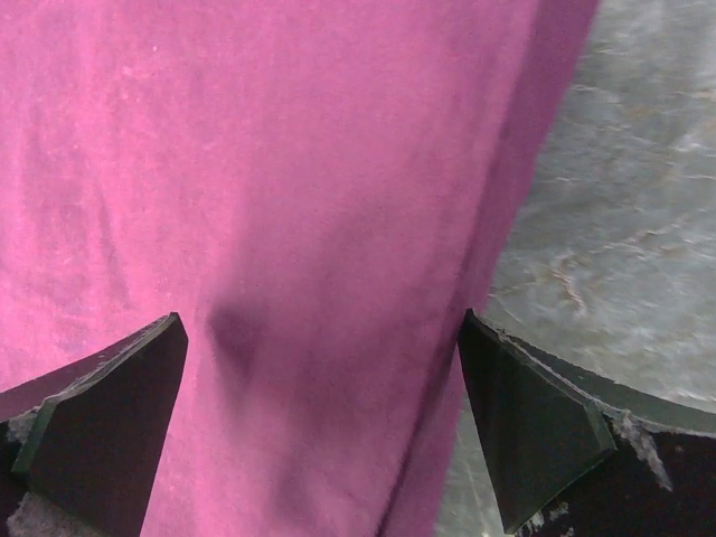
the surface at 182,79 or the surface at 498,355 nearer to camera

The surface at 498,355

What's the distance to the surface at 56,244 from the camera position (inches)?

About 8 inches

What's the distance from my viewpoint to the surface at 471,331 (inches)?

About 6 inches

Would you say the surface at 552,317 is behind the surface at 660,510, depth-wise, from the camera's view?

Yes

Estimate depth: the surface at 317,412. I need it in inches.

About 7 inches

